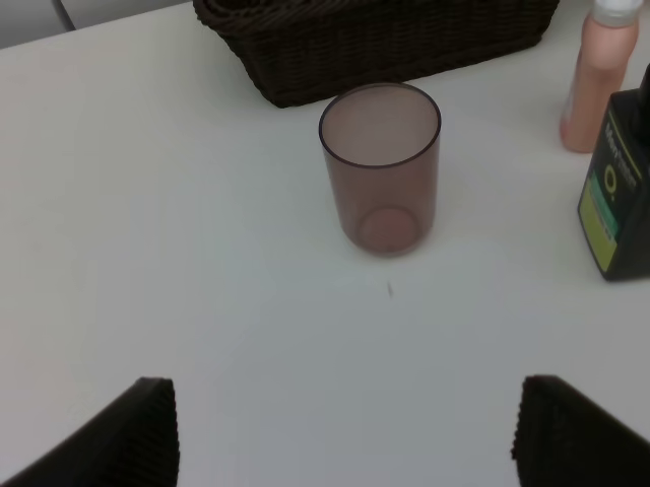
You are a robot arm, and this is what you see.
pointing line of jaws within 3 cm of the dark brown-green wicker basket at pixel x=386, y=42 no
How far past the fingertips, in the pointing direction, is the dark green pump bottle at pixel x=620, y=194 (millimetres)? around 204 mm
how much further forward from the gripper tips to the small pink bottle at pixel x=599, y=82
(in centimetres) around 28.8 cm
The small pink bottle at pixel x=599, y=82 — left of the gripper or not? no
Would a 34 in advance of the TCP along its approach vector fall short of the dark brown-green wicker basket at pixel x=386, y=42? no
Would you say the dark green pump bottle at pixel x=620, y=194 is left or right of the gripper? right
